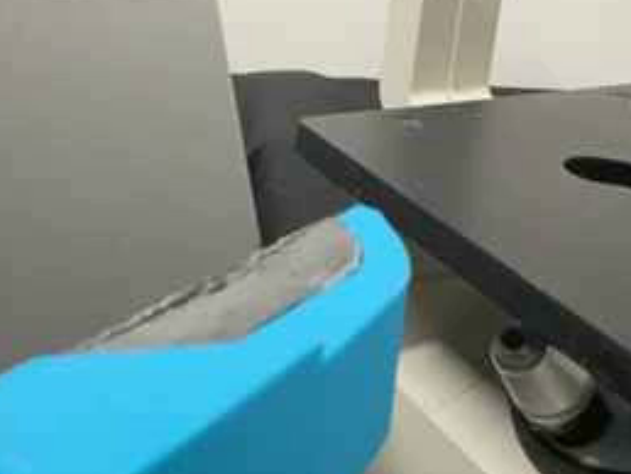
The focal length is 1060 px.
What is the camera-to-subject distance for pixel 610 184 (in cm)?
37.2

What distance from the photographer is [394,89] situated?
45.2 cm

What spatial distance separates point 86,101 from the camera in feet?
1.496

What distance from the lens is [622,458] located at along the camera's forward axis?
0.341 meters

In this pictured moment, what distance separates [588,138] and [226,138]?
14.0 cm

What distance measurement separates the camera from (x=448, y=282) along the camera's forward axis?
1.382 ft

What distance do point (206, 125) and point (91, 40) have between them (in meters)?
0.136

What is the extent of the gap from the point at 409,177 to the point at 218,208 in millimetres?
69

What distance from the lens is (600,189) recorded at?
1.126ft

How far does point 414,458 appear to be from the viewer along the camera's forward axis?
1.334ft

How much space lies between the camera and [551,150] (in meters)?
0.375

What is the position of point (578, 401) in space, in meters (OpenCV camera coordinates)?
(0.078, 0.048, 0.336)

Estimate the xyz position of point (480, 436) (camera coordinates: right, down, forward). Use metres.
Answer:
(0.056, 0.067, 0.382)

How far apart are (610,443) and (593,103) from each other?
14.2 centimetres

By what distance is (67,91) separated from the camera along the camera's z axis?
467 millimetres

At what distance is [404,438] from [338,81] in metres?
0.789

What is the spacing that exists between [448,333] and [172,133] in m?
0.135

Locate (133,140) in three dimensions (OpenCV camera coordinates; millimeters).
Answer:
(-73, -38, 419)
